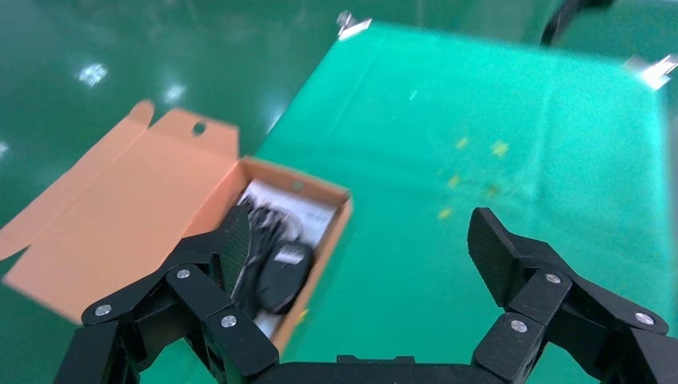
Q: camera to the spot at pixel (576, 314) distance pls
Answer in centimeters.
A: 9.8 centimeters.
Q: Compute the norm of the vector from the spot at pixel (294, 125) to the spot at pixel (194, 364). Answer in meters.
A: 0.386 meters.
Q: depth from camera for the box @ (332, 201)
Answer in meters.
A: 0.491 meters.
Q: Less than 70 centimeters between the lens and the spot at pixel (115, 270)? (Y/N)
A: Y.
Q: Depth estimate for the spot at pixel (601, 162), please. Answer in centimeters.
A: 50.4 centimeters.
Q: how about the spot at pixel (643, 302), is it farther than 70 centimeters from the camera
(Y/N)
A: N.
